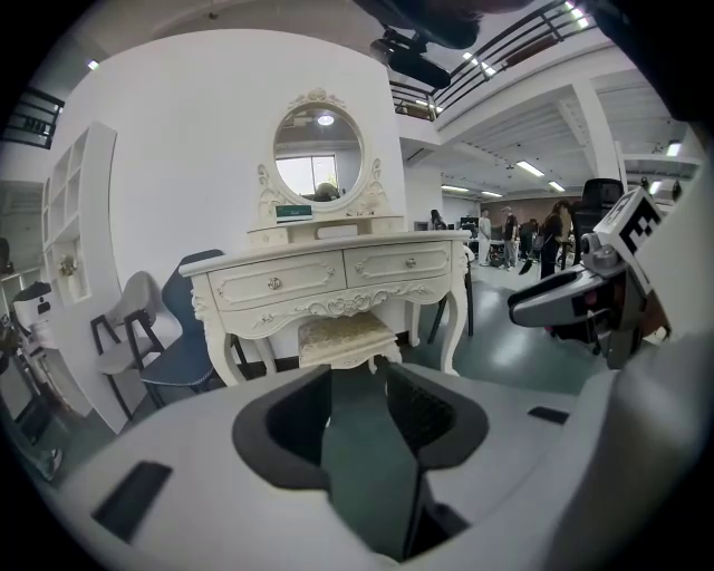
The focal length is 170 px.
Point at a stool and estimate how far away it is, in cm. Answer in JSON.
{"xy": [343, 341], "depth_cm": 54.2}
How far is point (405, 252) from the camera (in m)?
0.491
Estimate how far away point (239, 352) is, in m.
0.737
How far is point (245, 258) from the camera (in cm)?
36.9
